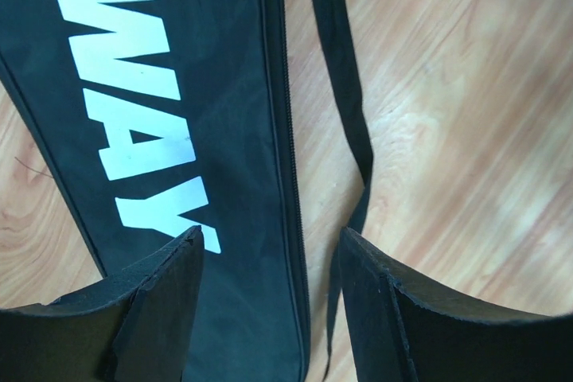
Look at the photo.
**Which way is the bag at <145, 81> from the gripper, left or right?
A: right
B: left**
B

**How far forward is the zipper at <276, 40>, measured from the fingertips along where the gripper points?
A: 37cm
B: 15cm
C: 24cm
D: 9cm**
D

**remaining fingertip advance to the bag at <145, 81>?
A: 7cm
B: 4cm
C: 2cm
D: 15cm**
A

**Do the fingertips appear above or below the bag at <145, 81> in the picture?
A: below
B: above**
A

